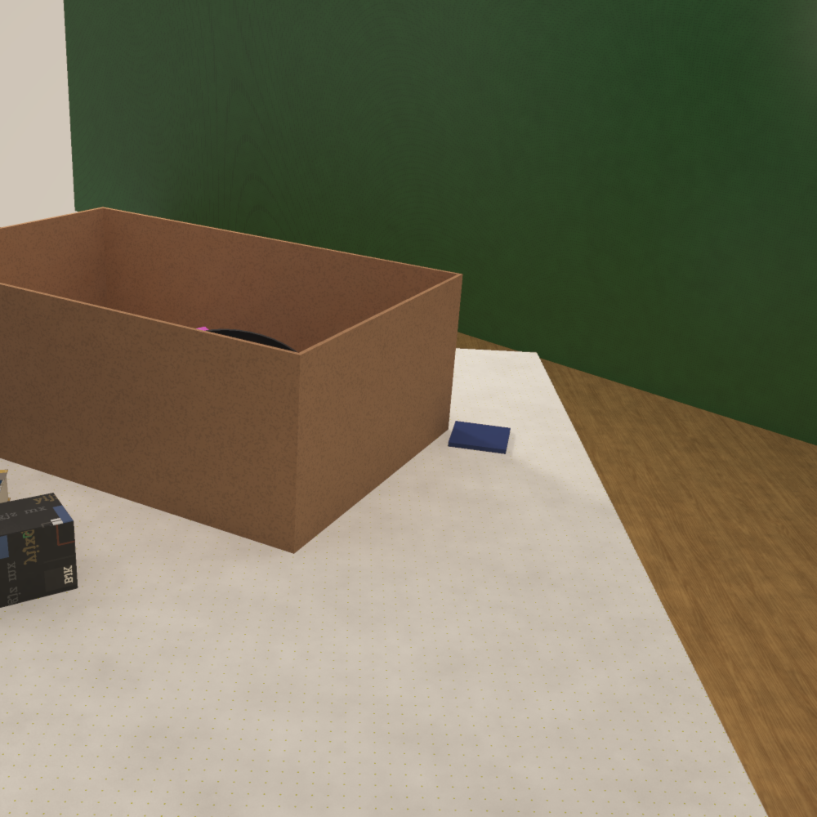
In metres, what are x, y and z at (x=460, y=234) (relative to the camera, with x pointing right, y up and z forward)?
(0.226, 0.760, 4.377)

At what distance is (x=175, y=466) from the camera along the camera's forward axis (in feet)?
3.565

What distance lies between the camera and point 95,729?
784 mm

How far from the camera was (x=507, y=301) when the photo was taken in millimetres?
4299

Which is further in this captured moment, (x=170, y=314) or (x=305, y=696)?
(x=170, y=314)

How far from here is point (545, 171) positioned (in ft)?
13.196

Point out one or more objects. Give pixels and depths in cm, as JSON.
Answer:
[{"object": "tile", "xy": [479, 437], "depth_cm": 135.4}]

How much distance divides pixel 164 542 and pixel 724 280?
3008mm

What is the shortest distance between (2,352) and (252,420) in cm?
34.2

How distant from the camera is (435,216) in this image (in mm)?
4445

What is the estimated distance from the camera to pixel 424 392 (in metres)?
1.278

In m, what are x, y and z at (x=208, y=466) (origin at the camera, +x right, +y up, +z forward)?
(-0.212, -0.061, 1.065)

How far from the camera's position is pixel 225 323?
1.496 m

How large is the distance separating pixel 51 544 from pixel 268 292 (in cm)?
60.5

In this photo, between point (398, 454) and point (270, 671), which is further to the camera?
point (398, 454)

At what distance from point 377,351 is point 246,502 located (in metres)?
0.222

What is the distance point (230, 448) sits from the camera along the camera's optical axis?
1.044m

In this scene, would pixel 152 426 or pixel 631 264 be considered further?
pixel 631 264
